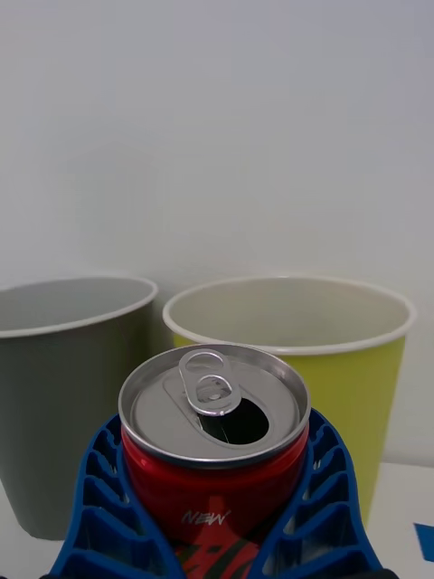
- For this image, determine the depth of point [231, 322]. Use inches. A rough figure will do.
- 15 in
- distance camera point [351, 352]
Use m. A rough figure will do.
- 0.22 m
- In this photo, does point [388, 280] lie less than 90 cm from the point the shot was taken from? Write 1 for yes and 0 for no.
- 1
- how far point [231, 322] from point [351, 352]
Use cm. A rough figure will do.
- 19 cm
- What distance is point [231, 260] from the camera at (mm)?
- 403 mm
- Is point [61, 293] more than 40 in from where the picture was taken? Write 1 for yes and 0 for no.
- 0
